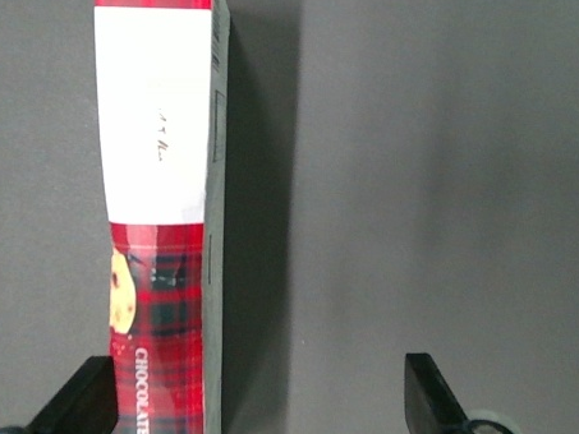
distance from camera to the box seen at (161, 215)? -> 6.7 inches
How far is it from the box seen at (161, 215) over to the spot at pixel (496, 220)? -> 7.0 inches
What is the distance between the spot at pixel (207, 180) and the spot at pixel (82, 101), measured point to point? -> 4.5 inches
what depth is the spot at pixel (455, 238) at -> 10.3 inches
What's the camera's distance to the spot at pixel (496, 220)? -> 10.2 inches
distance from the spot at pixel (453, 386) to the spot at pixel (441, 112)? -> 5.9 inches
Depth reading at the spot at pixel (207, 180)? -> 6.9 inches
